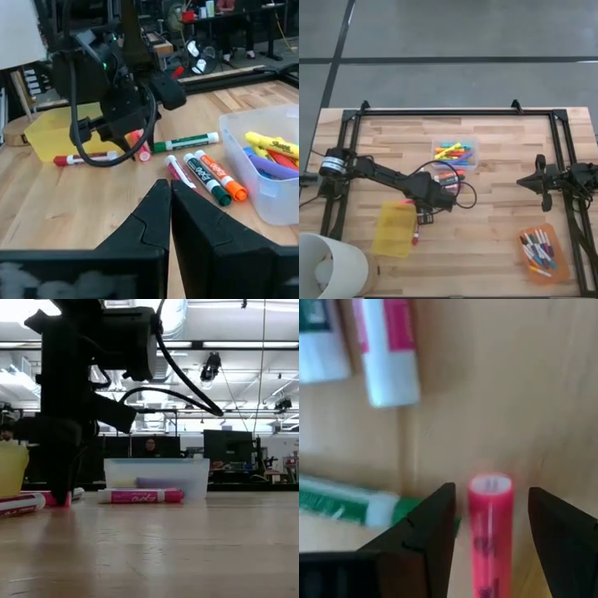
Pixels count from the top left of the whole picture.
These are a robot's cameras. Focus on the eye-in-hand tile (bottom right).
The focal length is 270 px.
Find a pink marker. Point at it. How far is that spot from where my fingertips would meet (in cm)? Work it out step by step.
Where the fingertips would meet: pixel (493, 498), depth: about 11.0 cm
Pink marker: pixel (490, 527), depth: about 10.8 cm
Ahead = object depth - fingertip depth = 10.8 - 11.0 = -0.2 cm
Right of the fingertips: about -0.2 cm
Down from the fingertips: about 1.2 cm
Straight-line distance = sqrt(ahead^2 + right^2 + down^2) = sqrt((-0.2)^2 + (-0.2)^2 + 1.2^2) = 1.2 cm
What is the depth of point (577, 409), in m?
0.10
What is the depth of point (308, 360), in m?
0.09
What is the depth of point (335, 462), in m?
0.13
